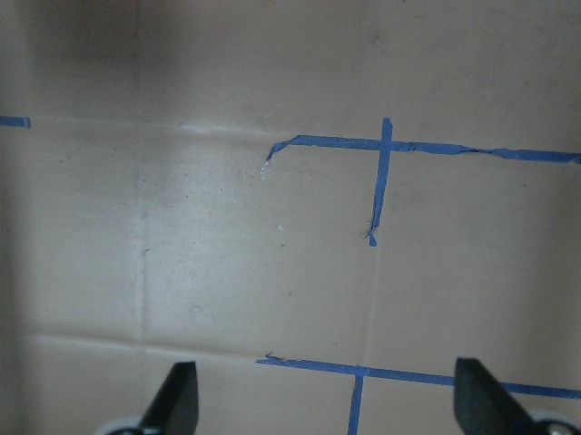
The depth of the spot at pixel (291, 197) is 43.1 centimetres.
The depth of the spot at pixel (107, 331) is 47.7 centimetres.
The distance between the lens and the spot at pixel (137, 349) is 47.8 centimetres.
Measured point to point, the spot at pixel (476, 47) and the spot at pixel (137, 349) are 47.5 centimetres apart.
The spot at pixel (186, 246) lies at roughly 45.1 centimetres from the camera.
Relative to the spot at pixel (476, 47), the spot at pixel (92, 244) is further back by 7.0 centimetres.
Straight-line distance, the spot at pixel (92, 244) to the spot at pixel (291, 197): 22.8 centimetres.
